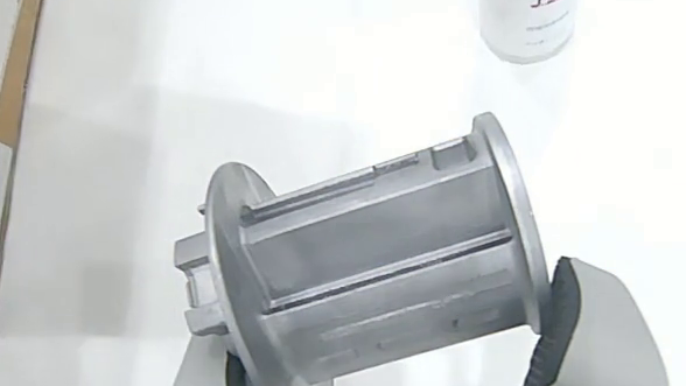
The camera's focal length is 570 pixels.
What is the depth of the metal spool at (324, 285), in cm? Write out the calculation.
True size ≈ 6.7 cm
Endpoints: (187, 313), (540, 243)
Size in the image = √((540 − 187)² + (313 − 243)²) = 360 px
Distance = focal length × true size ÷ size in the image = 570 × 6.7 ÷ 360 = 10.6 cm
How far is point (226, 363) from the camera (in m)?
0.103
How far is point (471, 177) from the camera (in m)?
0.106
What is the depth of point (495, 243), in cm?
10.7
